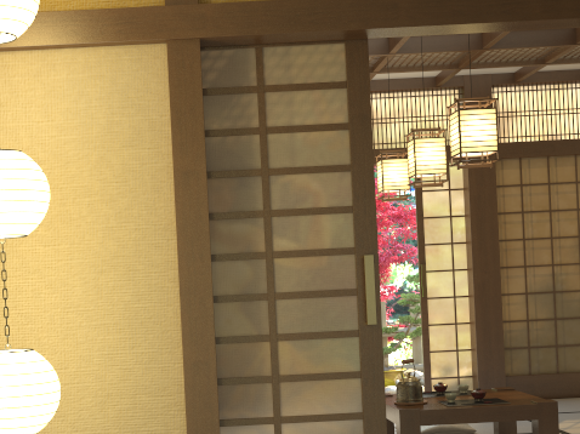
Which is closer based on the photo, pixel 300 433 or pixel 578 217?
pixel 300 433

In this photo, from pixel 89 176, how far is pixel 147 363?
32.6 inches

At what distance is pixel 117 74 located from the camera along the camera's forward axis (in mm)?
4551

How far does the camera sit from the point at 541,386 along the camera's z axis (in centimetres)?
1006

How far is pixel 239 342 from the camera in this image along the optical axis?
465cm

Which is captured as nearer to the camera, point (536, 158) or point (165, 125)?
point (165, 125)

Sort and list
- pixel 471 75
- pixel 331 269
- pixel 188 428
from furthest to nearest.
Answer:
pixel 471 75, pixel 331 269, pixel 188 428

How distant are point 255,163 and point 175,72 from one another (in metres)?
0.53

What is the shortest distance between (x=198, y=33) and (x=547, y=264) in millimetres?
6394

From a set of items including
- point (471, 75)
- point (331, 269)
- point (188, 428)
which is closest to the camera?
point (188, 428)

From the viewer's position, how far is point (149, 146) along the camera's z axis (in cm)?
455

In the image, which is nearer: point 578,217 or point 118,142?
point 118,142

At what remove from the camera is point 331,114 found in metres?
4.77

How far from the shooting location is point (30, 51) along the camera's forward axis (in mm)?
4521

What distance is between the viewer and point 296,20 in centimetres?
457

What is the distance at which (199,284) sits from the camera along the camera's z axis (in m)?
4.48

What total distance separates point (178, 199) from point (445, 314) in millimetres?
6067

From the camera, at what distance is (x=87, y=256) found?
14.7ft

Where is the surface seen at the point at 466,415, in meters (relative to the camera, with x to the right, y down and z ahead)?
(1.11, 1.25, 6.83)

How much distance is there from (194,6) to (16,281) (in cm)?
137

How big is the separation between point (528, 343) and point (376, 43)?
3348 millimetres

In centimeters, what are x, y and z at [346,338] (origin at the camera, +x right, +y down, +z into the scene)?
(24, 53, 471)

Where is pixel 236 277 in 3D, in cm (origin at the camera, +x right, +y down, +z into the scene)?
(-24, 26, 467)
